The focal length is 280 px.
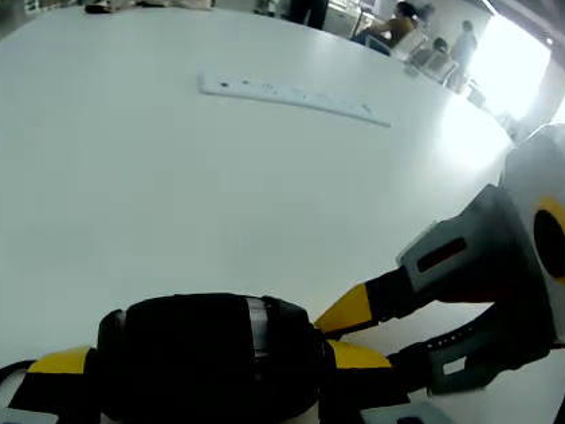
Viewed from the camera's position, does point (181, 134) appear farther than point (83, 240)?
Yes

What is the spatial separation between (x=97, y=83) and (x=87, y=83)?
13mm

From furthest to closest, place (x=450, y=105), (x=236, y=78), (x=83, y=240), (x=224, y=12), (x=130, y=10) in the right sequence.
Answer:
(x=450, y=105) → (x=224, y=12) → (x=130, y=10) → (x=236, y=78) → (x=83, y=240)

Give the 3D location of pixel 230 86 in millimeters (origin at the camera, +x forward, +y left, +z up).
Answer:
(327, 60, 157)

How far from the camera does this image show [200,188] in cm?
20.9

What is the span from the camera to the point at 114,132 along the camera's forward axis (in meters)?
0.217

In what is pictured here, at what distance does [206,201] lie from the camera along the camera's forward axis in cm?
20.3

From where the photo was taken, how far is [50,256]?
0.430 ft

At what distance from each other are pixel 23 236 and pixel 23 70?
313mm

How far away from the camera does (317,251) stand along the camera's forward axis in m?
0.209

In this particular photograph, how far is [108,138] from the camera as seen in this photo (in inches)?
8.23

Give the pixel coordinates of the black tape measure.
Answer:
[208, 338]

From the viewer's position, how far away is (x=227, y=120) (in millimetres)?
279

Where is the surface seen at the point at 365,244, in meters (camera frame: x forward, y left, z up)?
(0.232, -0.071, -0.027)

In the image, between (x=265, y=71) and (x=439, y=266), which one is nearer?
(x=439, y=266)

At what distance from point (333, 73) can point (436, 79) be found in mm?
3341

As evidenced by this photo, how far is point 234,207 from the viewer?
20.8 centimetres

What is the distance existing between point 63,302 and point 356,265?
0.203 metres
